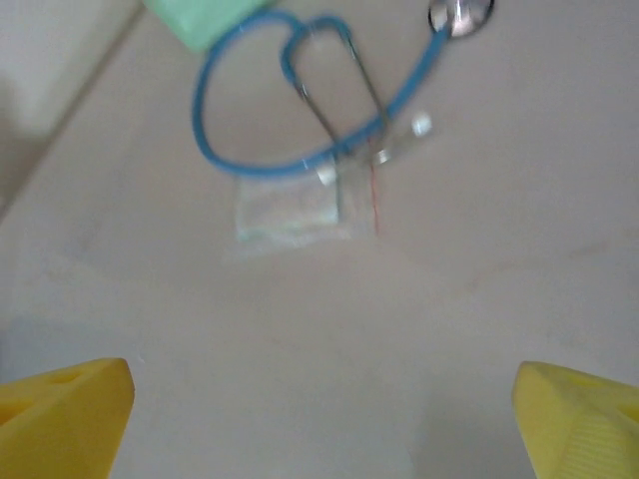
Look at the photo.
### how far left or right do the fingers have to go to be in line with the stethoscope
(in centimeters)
9.5 centimeters right

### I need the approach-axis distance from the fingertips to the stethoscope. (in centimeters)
25.5 centimeters

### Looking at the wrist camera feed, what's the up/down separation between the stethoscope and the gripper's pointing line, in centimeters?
8.8 centimeters up

